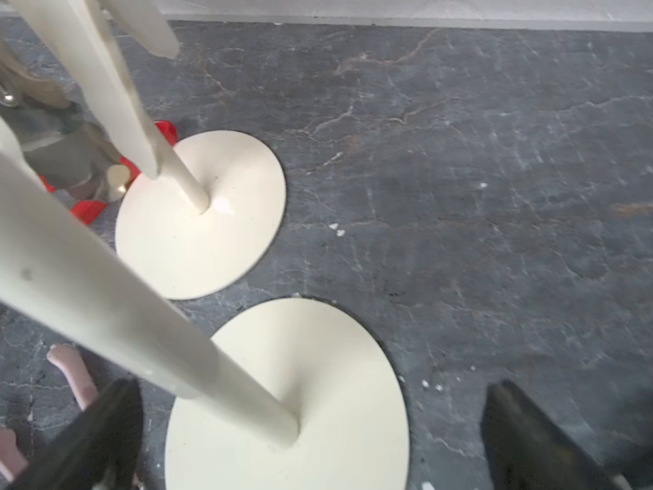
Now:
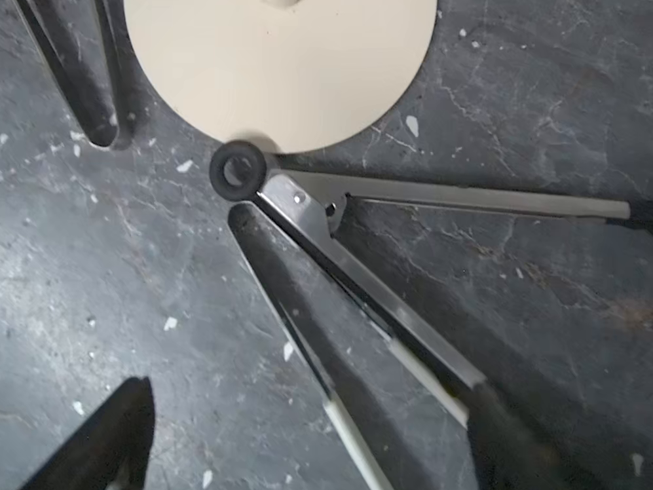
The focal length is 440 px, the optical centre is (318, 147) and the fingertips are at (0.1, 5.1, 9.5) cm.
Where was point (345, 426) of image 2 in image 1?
out of view
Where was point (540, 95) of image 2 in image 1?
[507, 401]
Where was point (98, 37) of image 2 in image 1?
out of view
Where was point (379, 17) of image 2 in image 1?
[361, 410]
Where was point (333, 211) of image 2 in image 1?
out of view
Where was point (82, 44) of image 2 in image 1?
out of view
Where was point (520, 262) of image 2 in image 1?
out of view
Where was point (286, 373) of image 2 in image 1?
out of view
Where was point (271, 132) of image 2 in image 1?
out of view
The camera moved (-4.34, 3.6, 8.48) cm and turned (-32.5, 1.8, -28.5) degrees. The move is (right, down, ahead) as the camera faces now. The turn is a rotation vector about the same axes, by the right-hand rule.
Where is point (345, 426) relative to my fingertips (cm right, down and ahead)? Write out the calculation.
In image 1: out of view, so can't triangulate
Depth by eye ≈ 17.5 cm
Right of the camera ≈ 1.1 cm
Down from the camera ≈ 10.4 cm
From the fingertips = (right, down, depth) - fingertips = (1.1, 10.4, 17.5) - (0.1, 5.1, 9.5) = (1.0, 5.3, 8.0) cm
Would the fingertips close on that exact spot? no
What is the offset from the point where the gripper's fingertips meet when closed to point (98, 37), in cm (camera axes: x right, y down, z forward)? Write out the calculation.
In image 1: out of view, so can't triangulate
Depth by eye ≈ 18.6 cm
Right of the camera ≈ -9.3 cm
Down from the camera ≈ -4.3 cm
From the fingertips = (right, down, depth) - fingertips = (-9.3, -4.3, 18.6) - (0.1, 5.1, 9.5) = (-9.4, -9.4, 9.1) cm
Would the fingertips close on that exact spot? no
